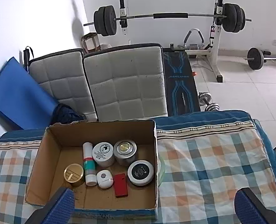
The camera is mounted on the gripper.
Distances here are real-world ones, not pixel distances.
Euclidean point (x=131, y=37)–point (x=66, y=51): 1.368 m
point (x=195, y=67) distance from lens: 2.189 m
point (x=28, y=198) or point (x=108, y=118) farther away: Point (x=108, y=118)
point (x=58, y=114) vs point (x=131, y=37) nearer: Point (x=58, y=114)
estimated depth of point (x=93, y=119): 1.169 m
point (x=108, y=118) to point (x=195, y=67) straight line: 1.484 m
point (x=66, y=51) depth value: 0.989 m
